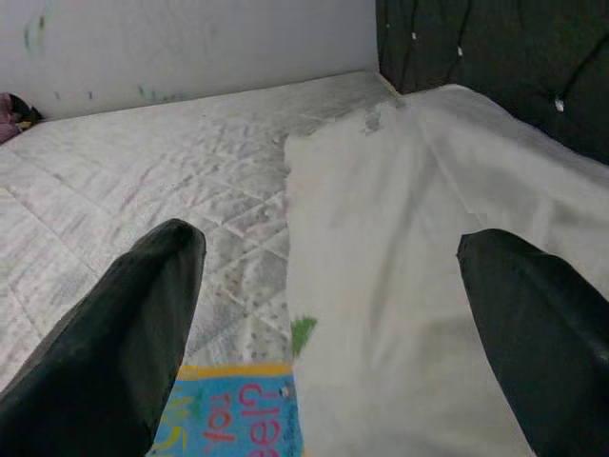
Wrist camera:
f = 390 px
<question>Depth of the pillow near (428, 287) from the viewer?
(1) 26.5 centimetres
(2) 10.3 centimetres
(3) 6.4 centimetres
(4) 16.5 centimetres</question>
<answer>1</answer>
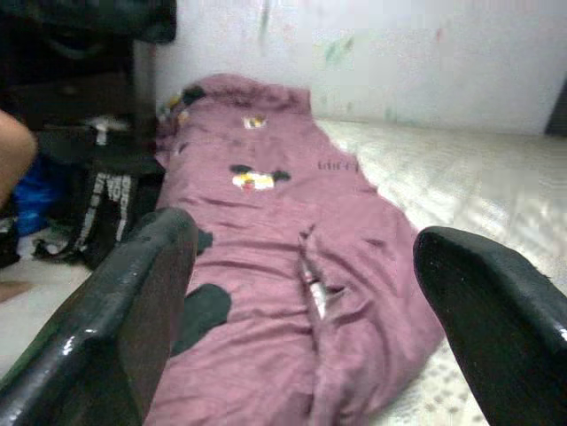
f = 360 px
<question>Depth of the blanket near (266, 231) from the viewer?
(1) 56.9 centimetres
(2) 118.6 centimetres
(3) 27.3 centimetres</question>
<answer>1</answer>
